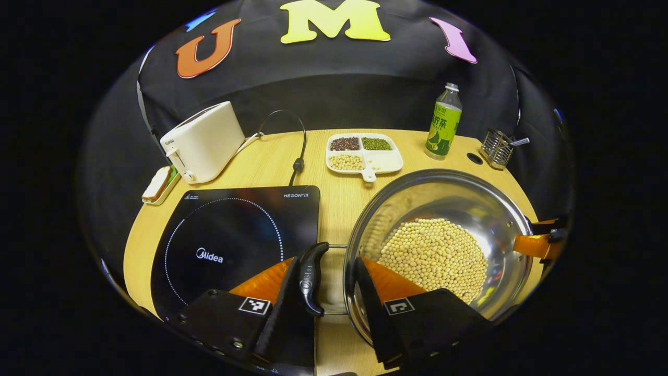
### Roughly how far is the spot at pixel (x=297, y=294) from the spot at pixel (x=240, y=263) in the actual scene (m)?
Around 0.086 meters.

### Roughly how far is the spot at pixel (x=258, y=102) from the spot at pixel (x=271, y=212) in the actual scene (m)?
Around 0.462 meters.

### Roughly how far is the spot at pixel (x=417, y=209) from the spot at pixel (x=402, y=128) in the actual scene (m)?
Around 0.443 meters.

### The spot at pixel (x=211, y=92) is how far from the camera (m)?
Around 0.358 meters.

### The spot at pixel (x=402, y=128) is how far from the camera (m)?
Around 0.530 meters.

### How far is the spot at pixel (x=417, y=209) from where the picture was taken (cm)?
Around 21.7 centimeters.

